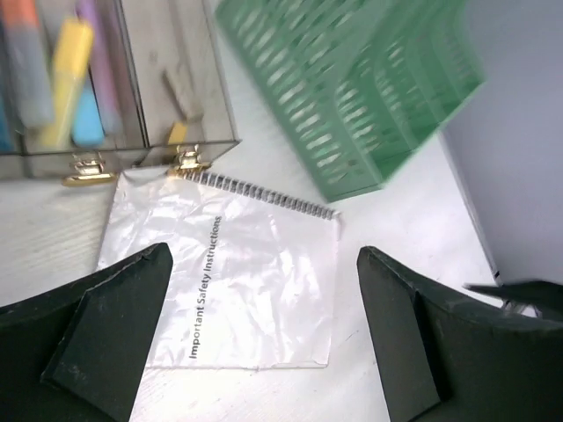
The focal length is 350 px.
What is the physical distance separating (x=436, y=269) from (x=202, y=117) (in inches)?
16.16

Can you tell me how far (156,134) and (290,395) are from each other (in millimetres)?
300

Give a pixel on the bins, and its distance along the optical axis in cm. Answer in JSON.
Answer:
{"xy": [88, 88], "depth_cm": 27.8}

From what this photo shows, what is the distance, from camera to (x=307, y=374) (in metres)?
0.380

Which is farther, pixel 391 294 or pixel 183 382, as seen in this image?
pixel 183 382

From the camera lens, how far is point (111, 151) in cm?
24.8

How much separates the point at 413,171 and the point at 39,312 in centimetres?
53.7

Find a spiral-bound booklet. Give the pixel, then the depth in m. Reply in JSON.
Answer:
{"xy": [237, 281], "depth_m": 0.344}

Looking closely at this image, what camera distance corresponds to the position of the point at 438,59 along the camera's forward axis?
1.677ft

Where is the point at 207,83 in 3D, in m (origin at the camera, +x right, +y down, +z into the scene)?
(-0.072, -0.139, 0.365)

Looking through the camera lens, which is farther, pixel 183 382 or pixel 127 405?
pixel 183 382

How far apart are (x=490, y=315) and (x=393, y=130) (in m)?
0.364

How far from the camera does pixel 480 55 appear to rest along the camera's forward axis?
0.560 meters

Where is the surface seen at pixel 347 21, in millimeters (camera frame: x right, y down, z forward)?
(61, -162, 288)

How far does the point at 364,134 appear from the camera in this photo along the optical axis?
436 mm

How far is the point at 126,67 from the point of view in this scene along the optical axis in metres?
0.284

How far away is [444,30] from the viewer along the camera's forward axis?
0.516 m

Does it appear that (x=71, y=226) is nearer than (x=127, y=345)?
No

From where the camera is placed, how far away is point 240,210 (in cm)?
34.9
